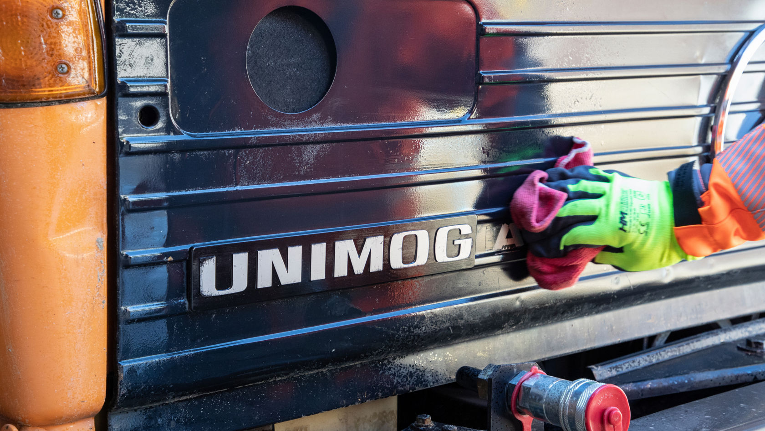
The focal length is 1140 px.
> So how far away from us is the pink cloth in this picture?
114.4 centimetres
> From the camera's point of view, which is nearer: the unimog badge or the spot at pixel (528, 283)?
the unimog badge
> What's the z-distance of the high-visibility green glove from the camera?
115.1 centimetres
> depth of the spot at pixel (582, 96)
119.1 centimetres
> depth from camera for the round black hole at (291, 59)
101.7 centimetres
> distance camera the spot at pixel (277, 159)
100.2 centimetres
